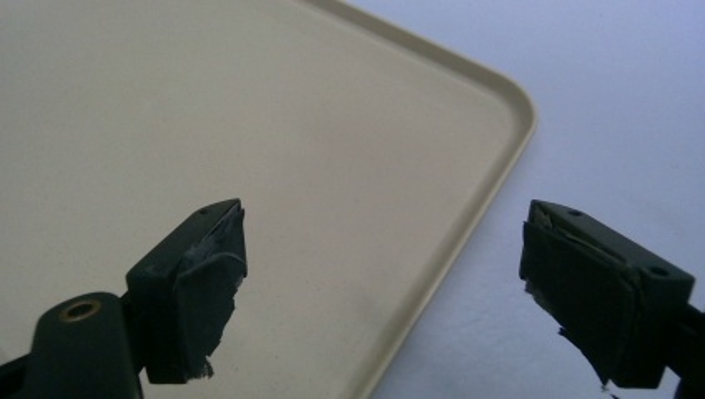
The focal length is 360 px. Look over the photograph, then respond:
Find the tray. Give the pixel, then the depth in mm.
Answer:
(333,167), 197 mm

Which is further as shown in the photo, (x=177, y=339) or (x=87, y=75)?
(x=87, y=75)

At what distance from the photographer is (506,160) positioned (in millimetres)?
196

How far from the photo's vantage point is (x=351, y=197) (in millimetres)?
188

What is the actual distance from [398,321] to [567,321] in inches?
3.34

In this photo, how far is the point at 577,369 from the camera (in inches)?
6.02

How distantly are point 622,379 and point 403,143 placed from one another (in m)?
0.155

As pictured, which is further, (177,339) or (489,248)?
(489,248)

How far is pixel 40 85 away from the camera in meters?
0.218

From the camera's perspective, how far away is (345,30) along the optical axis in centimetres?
25.2

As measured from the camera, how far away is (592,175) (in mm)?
203

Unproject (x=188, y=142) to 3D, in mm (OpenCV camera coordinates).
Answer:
(-92, -32, 202)

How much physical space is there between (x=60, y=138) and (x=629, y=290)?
0.256 m

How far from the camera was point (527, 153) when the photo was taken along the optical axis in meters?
0.208

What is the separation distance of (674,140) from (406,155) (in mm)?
166

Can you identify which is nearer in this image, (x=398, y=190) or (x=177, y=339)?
(x=177, y=339)

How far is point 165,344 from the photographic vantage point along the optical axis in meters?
0.066

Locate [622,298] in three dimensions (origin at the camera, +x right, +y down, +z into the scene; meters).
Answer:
(0.049, 0.018, 0.065)
